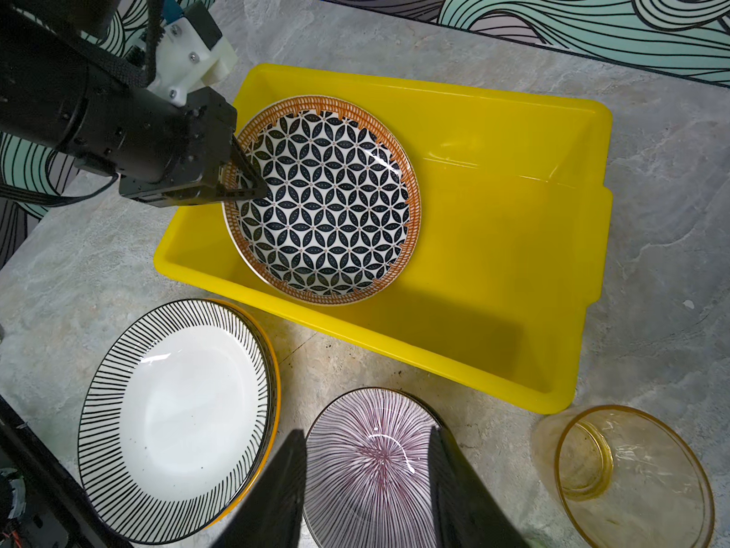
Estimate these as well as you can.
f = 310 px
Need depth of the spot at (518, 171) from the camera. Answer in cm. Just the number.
34.7
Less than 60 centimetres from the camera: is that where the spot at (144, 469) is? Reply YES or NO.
YES
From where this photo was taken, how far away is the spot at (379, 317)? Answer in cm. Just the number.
33.2
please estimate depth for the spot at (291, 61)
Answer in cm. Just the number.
48.0
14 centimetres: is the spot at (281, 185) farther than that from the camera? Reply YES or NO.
YES
